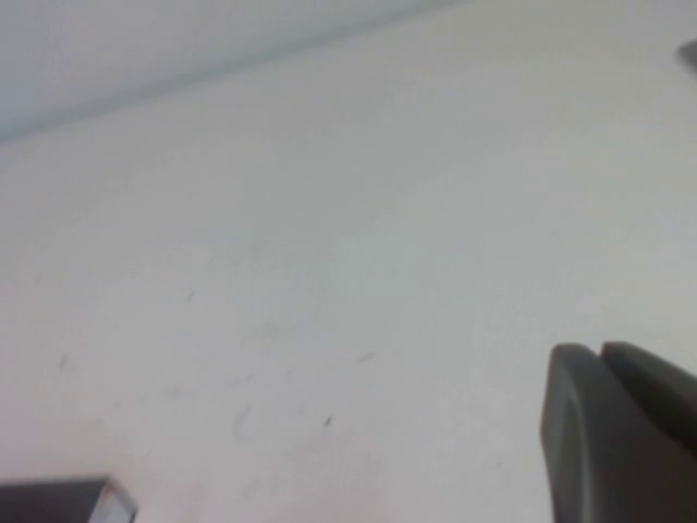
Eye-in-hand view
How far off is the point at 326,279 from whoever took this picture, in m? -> 0.468 metres
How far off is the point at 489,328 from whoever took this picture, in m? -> 0.399 metres
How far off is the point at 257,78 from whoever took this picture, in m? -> 0.699 metres
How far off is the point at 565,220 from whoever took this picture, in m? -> 0.441 metres
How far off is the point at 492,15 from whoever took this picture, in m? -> 0.653 metres
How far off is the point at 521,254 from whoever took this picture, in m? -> 0.432 metres
